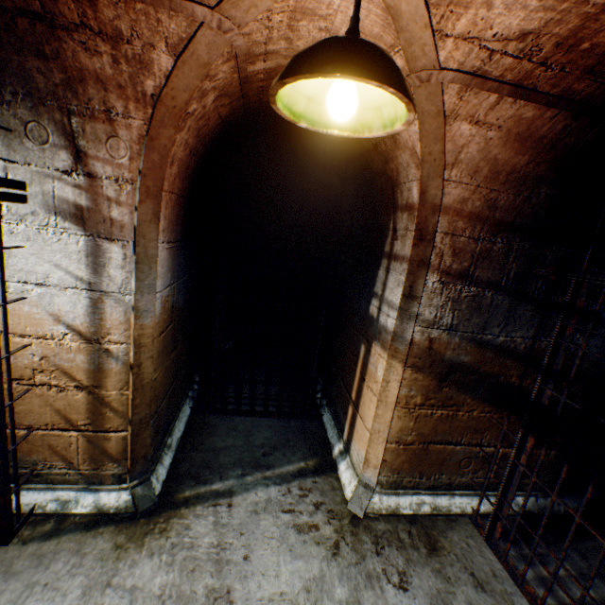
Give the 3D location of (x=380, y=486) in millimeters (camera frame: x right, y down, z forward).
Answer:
(651, 1535, 2525)

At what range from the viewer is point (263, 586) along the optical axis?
6.11 feet

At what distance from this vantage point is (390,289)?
7.92 ft

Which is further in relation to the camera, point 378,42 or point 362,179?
point 362,179

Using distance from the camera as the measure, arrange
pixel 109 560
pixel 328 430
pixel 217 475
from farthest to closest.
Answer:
pixel 328 430, pixel 217 475, pixel 109 560

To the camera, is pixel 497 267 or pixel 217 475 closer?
pixel 497 267

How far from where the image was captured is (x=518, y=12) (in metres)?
1.15

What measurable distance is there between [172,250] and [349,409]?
2.19 meters

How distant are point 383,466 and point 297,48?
2.91 meters

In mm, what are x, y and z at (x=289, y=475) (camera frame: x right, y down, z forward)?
(-116, 1567, 2748)

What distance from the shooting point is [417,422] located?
7.90 ft

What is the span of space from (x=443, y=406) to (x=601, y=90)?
2.10 meters

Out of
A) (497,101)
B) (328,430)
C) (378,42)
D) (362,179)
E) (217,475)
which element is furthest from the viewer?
(328,430)

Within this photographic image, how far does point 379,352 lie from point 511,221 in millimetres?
1314

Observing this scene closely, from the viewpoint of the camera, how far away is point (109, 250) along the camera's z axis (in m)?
1.81

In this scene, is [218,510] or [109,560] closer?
[109,560]

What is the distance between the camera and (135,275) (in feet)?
6.13

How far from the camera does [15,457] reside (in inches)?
73.7

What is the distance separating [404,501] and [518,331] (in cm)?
167

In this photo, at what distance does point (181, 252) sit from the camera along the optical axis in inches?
99.2

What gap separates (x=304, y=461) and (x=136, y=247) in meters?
2.41

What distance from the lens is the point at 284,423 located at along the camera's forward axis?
3.48 m

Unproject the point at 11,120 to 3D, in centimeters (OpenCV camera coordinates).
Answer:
(-149, -94, 156)
